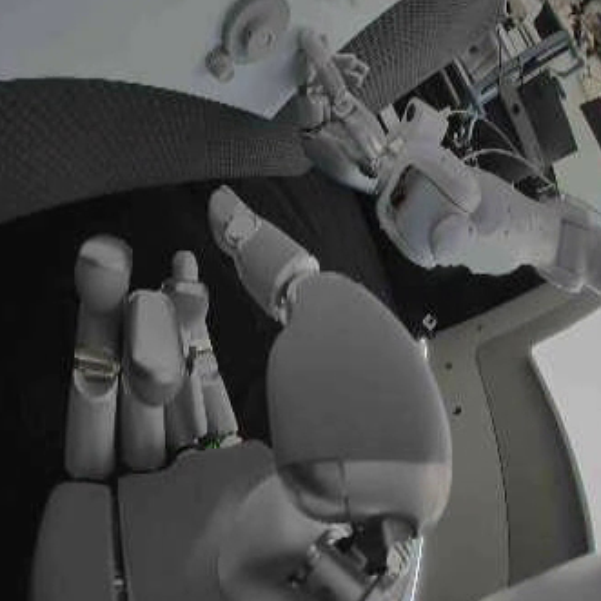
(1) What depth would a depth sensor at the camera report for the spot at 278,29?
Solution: 15.5 centimeters.
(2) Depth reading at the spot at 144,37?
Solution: 10.3 centimeters.
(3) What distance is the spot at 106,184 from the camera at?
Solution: 20.0 centimeters.
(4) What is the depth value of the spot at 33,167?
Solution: 10.4 centimeters.
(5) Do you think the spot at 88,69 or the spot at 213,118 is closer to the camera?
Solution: The spot at 88,69.
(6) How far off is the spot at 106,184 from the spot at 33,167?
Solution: 9.7 centimeters.
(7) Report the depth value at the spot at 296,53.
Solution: 22.1 centimeters.
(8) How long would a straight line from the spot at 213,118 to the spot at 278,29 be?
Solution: 12.7 centimeters.
